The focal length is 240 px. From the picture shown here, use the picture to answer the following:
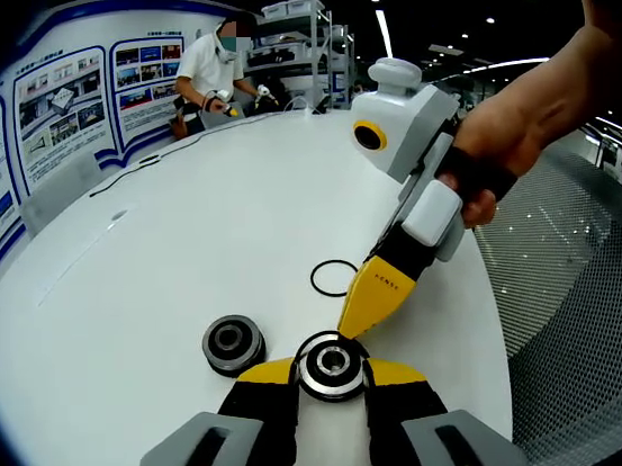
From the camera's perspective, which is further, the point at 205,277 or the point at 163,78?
the point at 163,78

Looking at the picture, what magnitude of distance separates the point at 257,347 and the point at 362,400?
7.4 centimetres

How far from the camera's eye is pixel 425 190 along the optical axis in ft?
0.365

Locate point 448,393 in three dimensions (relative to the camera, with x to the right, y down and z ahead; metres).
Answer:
(0.087, 0.103, 0.108)

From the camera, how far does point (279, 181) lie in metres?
0.397

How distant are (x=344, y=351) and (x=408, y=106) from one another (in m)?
0.158

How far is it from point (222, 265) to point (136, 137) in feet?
7.868

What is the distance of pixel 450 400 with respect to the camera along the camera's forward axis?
0.104 m

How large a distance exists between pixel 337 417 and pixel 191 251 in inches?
8.93

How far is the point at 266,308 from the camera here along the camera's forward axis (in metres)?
0.182

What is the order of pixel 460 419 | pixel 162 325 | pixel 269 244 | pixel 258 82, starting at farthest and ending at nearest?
pixel 258 82 > pixel 269 244 > pixel 162 325 > pixel 460 419

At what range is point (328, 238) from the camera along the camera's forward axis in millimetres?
256

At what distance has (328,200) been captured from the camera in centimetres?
32.8

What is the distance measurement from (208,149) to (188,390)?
74.6 centimetres

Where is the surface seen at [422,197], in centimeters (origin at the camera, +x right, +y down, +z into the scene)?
(5.6, -1.9, 11.1)

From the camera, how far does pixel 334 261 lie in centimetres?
22.3

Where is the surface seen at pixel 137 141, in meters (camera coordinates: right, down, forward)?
(-1.696, -0.918, 1.742)

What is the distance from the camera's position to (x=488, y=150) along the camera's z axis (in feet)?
0.400

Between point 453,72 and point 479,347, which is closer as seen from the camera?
point 479,347

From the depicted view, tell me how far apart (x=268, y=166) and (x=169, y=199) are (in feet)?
0.697

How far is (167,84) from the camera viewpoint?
5.957ft

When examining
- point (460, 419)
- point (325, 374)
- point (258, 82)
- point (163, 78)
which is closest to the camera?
point (460, 419)

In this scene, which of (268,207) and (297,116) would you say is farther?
(297,116)
